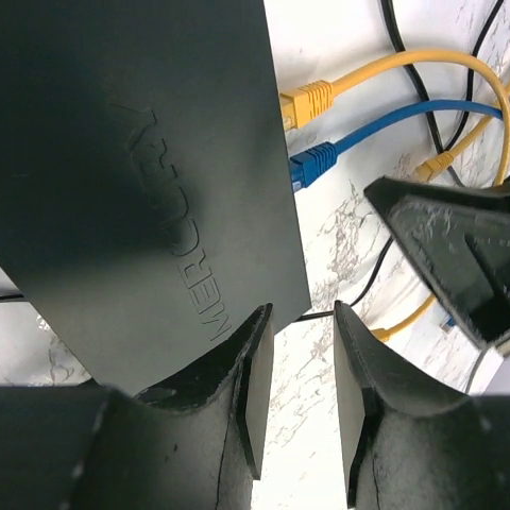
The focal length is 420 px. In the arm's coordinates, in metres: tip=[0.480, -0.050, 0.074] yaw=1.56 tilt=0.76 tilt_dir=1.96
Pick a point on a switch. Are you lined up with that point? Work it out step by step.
Switch: pixel (118, 182)
Going straight down, the gripper lands at: (243, 264)
Gap right in the image ≈ -0.040 m
Gap up in the image ≈ 0.049 m
Image right, in the arm's axes = (cos(yaw), sin(yaw)) = (cos(1.56), sin(1.56)) = (0.011, 1.000)
Image up, in the arm's axes = (-sin(yaw), cos(yaw)) = (-1.000, 0.011)
Move = gap right × image right + gap up × image up = -0.040 × (0.011, 1.000) + 0.049 × (-1.000, 0.011) = (-0.049, -0.039) m
Target = tip + move = (0.480, -0.050) + (-0.049, -0.039) = (0.431, -0.089) m
Distance to move = √((-0.049)² + (-0.039)²) = 0.063 m
Lined up (within 0.02 m)? 0.063 ≥ 0.02, so no
